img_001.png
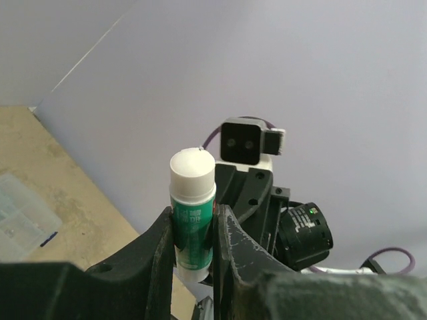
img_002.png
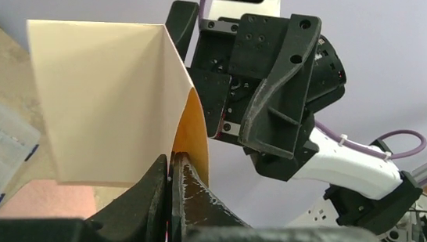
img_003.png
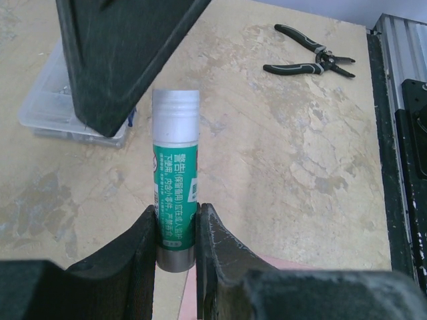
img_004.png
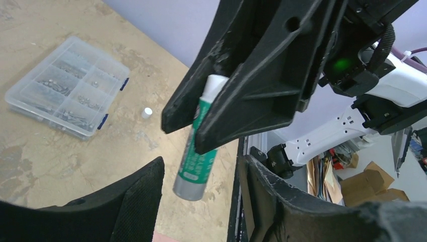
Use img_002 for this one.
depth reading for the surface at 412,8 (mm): 704
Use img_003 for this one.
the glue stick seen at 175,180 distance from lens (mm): 119
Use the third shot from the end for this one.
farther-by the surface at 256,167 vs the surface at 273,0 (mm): 117
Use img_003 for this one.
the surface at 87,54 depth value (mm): 74
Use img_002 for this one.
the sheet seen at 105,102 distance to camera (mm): 171
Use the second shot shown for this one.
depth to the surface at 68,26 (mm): 159
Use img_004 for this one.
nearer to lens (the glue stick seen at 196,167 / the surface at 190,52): glue stick seen at 196,167
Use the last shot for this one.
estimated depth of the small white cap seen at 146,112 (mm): 511
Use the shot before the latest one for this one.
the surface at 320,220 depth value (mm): 373
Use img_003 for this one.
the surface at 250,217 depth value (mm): 362
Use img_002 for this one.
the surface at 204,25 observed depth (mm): 277
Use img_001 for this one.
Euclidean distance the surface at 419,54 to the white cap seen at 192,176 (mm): 754
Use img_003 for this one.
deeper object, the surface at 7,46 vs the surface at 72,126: surface at 7,46
